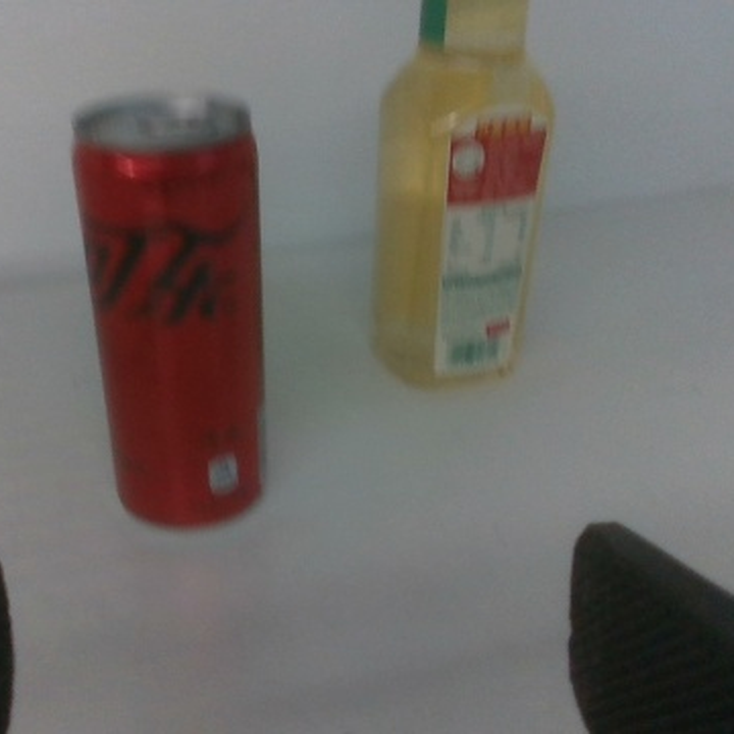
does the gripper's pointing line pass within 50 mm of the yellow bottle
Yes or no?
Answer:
no
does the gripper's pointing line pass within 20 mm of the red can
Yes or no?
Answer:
no
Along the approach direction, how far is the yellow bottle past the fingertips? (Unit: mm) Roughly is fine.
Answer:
272
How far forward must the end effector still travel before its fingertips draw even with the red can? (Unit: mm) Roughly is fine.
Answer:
171
